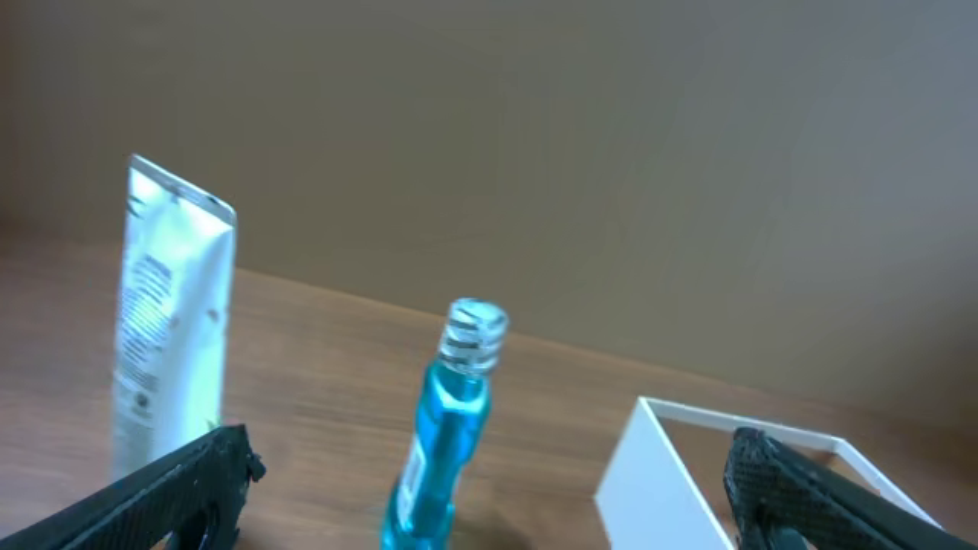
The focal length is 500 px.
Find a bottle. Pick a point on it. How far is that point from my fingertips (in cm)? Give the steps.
Where the fingertips would meet: pixel (484, 451), depth ≈ 9.5 cm
Bottle: pixel (456, 388), depth ≈ 26.1 cm
Forward = object depth - fingertip depth = 26.1 - 9.5 = 16.6 cm
Right of the fingertips ≈ -1.7 cm
Down from the fingertips ≈ 2.5 cm
Total distance = √(forward² + right² + down²) = √(16.6² + (-1.7)² + 2.5²) = 16.9 cm
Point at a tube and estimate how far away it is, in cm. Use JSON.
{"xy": [181, 223], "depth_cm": 21.5}
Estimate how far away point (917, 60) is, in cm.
55.2
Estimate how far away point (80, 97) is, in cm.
53.8
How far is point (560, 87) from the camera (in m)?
0.55
